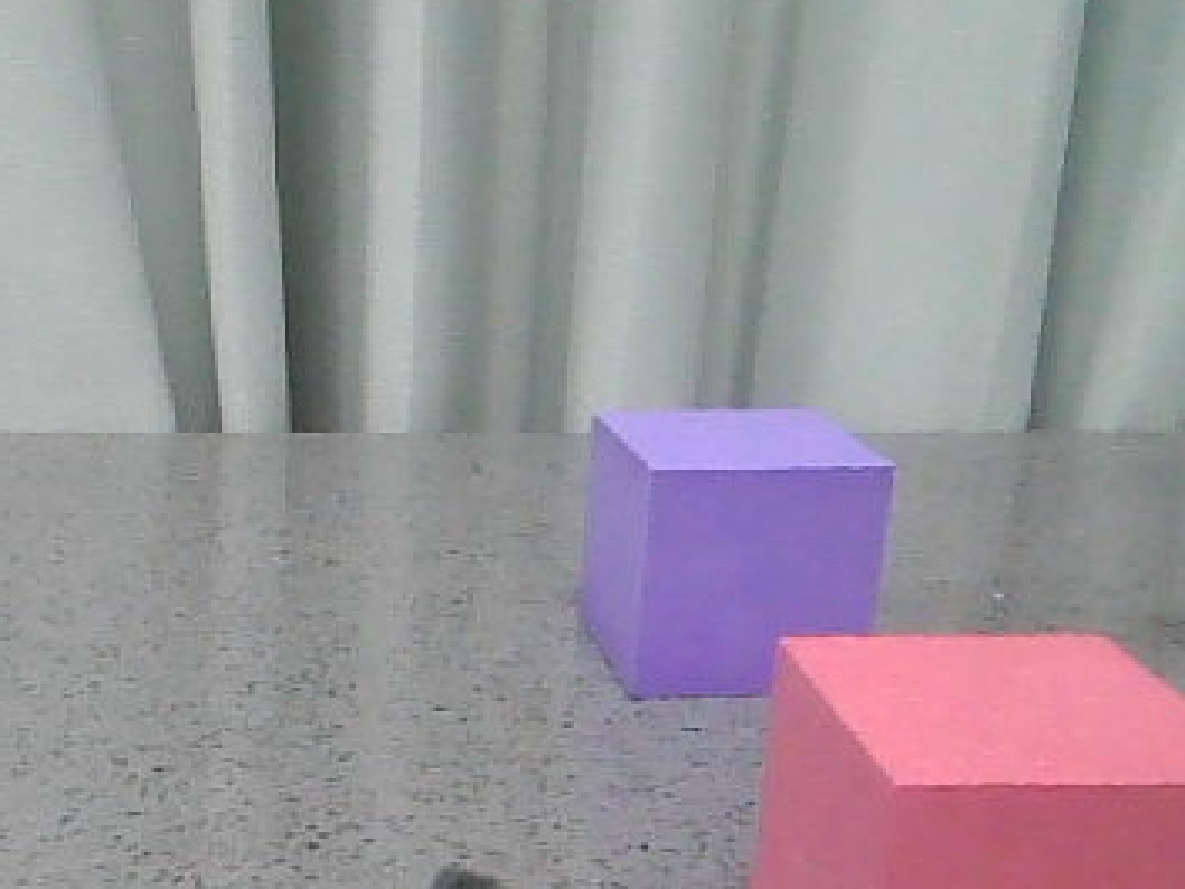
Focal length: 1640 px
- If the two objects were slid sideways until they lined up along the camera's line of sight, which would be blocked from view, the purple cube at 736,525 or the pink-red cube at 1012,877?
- the purple cube
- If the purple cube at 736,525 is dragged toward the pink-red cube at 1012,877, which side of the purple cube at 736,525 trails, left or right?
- left
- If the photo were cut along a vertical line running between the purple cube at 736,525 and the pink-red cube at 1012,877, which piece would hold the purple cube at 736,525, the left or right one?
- left
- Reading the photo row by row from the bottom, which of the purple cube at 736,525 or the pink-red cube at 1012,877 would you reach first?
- the pink-red cube
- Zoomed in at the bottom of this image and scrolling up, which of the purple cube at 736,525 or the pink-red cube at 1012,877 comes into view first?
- the pink-red cube
